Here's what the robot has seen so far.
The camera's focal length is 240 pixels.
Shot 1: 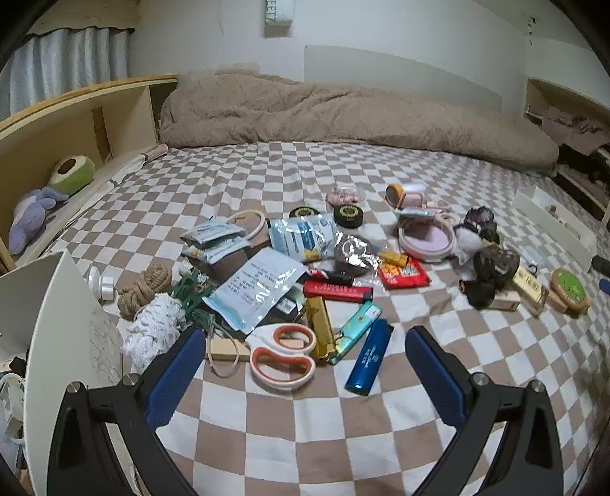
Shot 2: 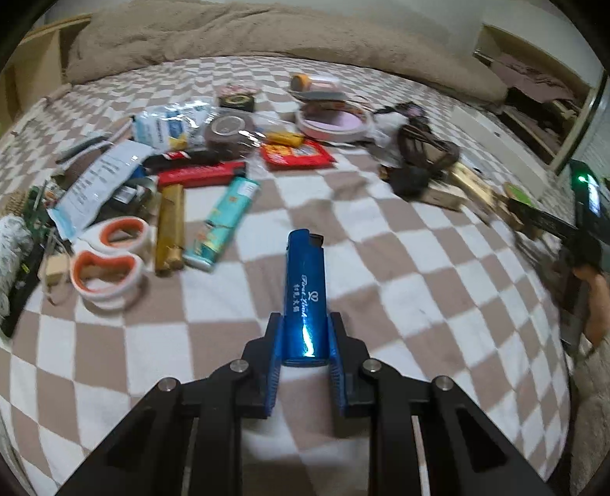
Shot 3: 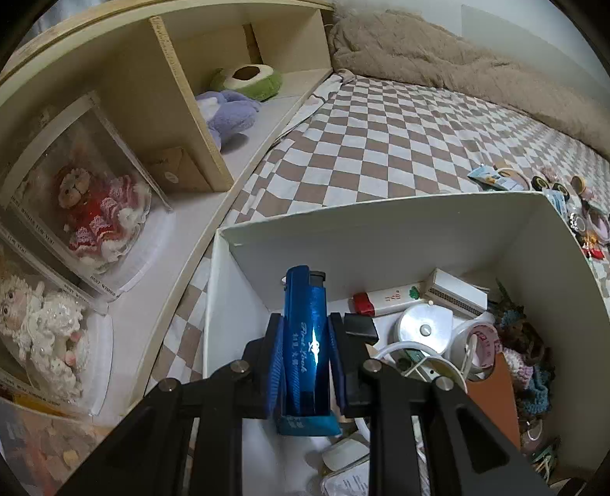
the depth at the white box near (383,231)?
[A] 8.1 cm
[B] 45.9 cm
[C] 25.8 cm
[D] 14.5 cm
[D]

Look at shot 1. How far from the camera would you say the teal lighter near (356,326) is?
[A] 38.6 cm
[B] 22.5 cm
[B]

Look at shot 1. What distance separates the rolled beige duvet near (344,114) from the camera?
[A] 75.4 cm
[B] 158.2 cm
[A]

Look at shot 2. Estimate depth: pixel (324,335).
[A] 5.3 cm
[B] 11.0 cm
[B]

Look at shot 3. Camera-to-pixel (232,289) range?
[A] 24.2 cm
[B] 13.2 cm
[B]

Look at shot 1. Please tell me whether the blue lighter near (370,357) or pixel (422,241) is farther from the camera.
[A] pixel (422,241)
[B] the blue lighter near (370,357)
[A]

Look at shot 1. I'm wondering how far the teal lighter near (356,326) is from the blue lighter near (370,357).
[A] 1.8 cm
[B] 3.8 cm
[B]

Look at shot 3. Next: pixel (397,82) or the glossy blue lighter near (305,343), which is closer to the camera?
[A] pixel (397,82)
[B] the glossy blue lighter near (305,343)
[B]

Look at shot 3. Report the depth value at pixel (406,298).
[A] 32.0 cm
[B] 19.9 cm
[B]

